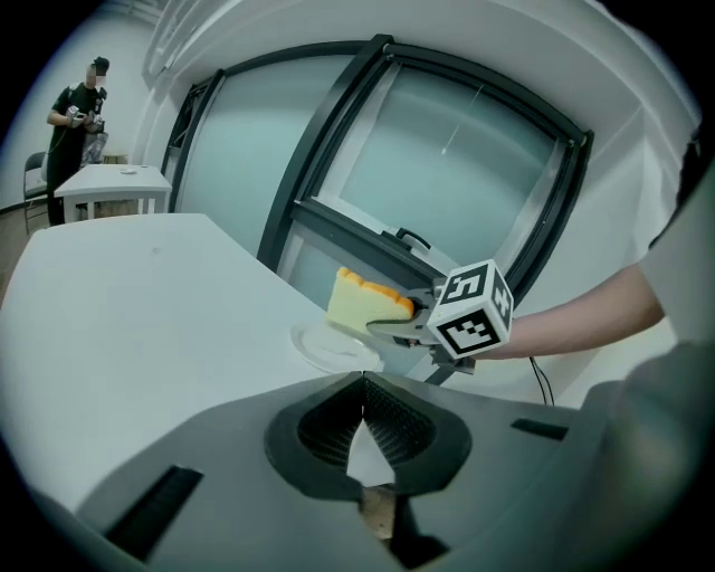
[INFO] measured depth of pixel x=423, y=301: 25.2 centimetres
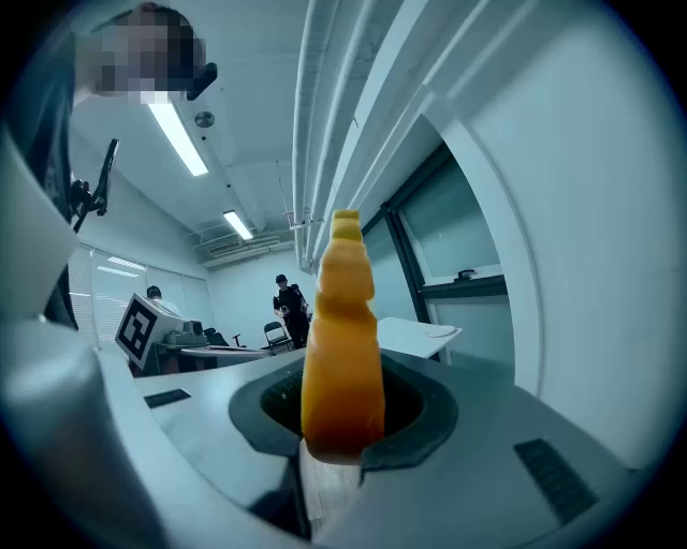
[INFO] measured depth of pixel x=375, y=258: 210.8 centimetres
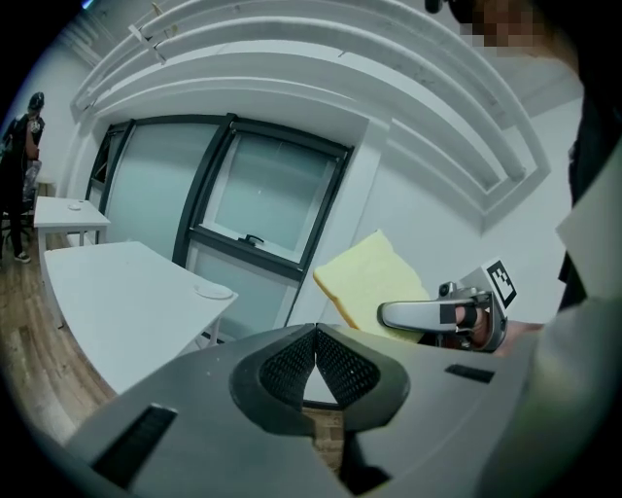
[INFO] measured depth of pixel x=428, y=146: 61.1 centimetres
